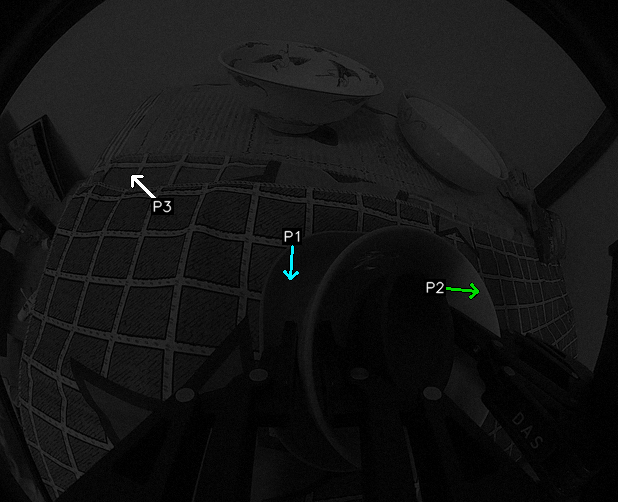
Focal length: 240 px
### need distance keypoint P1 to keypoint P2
11.6 cm.

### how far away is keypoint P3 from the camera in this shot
16.5 cm.

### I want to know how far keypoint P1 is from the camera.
14.0 cm.

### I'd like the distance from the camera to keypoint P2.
11.7 cm.

